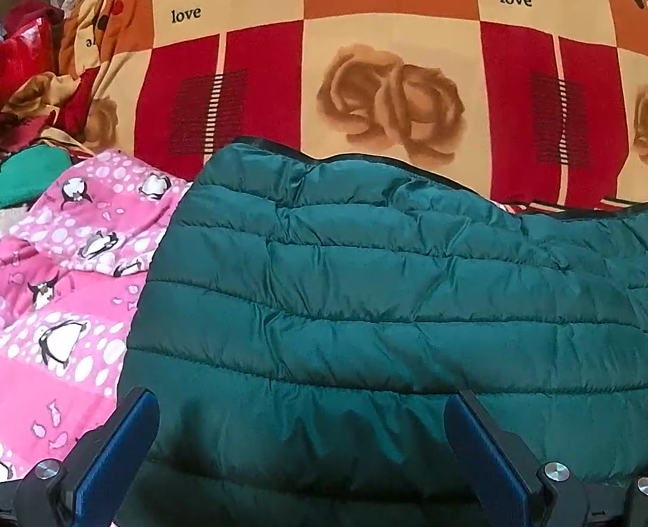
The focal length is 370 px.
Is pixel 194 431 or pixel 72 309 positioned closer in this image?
pixel 194 431

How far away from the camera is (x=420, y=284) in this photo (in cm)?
17.9

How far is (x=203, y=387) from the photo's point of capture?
5.66 inches

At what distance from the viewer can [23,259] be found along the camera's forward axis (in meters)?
0.317

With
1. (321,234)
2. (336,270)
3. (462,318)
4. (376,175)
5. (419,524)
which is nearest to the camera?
(419,524)

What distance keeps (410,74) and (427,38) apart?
6.7 centimetres

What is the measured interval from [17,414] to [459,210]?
1.169ft

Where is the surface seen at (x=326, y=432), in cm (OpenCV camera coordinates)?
(0.1, 6.4, 13.1)

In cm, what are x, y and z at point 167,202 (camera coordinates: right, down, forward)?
(-19.7, -8.0, 43.8)

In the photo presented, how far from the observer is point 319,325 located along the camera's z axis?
0.543 ft

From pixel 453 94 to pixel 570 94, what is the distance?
198 mm

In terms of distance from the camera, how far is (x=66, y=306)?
29.1 centimetres

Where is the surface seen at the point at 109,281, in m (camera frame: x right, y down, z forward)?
(-0.217, 0.014, 0.330)

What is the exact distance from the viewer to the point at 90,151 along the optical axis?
1.592ft

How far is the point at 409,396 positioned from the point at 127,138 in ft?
1.881

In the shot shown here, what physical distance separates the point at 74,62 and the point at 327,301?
68.5 centimetres

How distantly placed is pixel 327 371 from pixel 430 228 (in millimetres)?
105

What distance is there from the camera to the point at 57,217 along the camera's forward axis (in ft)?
1.195

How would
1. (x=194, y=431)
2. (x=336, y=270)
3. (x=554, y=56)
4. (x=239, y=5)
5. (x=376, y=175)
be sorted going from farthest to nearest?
(x=239, y=5), (x=554, y=56), (x=376, y=175), (x=336, y=270), (x=194, y=431)

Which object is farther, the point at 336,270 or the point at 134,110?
the point at 134,110

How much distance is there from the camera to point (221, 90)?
1.652 feet

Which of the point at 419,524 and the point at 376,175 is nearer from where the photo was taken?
the point at 419,524

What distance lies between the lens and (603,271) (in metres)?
0.197
